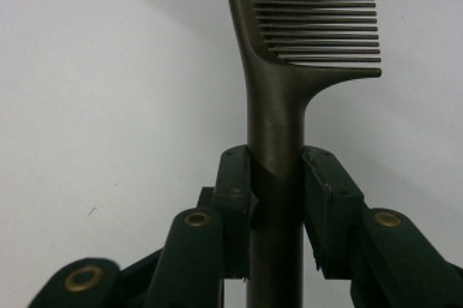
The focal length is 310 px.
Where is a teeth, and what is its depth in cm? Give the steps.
Location: (315, 17)
Edges: (259, 24), (371, 24)
Size in pixels = 371 - 259 = 112 px
True size ≈ 3.1 cm
Depth = focal length · true size / size in pixels = 310 · 3.1 / 112 = 8.6 cm
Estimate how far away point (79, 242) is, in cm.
16.6
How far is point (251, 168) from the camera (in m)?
0.087
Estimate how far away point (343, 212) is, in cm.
7.0
